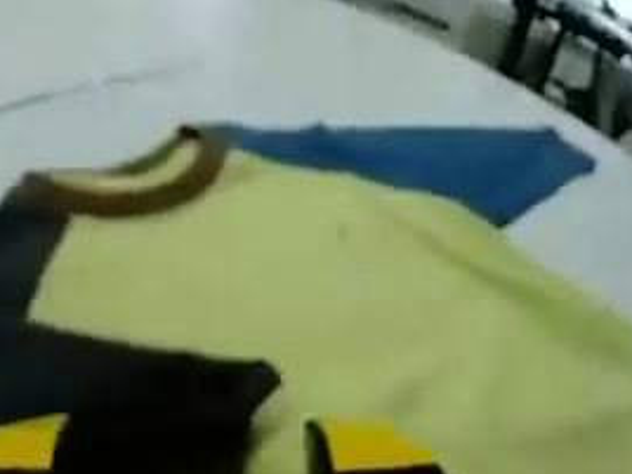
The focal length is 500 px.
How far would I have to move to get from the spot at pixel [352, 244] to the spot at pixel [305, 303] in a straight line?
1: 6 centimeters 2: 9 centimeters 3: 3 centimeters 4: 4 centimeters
1
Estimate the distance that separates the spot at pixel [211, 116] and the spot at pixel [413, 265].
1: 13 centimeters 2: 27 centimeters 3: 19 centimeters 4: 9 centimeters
3
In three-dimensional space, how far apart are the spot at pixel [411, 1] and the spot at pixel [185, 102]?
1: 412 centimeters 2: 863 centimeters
1
